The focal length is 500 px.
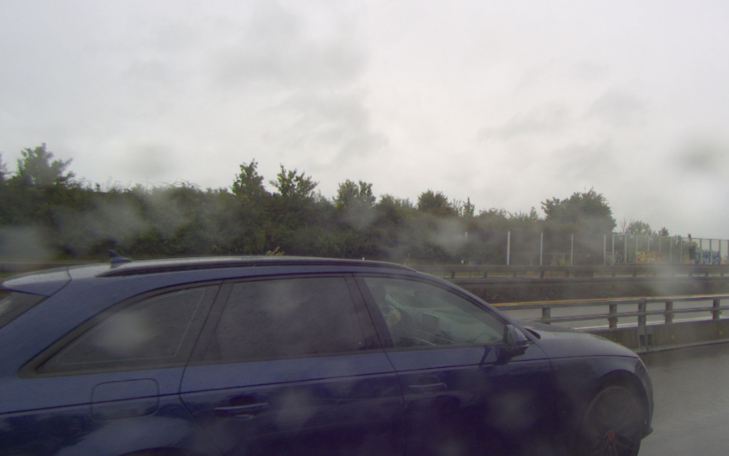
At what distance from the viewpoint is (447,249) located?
4630 centimetres

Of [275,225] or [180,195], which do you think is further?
[275,225]

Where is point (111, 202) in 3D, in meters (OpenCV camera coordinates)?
(-16.51, -1.54, 33.67)

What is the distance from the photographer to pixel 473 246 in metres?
46.6

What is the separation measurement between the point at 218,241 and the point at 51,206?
1028 centimetres

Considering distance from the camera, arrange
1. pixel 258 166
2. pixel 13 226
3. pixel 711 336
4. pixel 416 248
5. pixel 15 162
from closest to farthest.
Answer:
1. pixel 711 336
2. pixel 13 226
3. pixel 15 162
4. pixel 258 166
5. pixel 416 248

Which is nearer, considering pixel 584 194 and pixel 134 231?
pixel 134 231

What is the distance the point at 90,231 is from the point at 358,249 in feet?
63.6

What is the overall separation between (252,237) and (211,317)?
35.8 metres

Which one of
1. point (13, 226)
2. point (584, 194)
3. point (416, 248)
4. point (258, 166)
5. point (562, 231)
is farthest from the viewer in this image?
point (584, 194)

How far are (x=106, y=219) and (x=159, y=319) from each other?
1380 inches

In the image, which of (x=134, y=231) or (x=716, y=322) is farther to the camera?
(x=134, y=231)

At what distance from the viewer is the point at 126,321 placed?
221 cm

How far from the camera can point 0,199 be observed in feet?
103

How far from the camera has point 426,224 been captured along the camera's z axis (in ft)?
161

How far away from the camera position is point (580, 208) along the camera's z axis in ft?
184

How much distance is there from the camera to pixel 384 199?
149 ft

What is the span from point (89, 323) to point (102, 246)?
1395 inches

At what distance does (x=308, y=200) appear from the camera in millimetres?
41756

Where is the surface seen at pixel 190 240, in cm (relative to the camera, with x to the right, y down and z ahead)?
(-1230, 87, 3601)

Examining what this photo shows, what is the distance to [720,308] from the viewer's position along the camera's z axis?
890 centimetres

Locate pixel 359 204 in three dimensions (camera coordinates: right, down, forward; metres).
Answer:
(-0.44, -2.00, 45.14)

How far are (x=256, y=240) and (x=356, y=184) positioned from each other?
12472mm
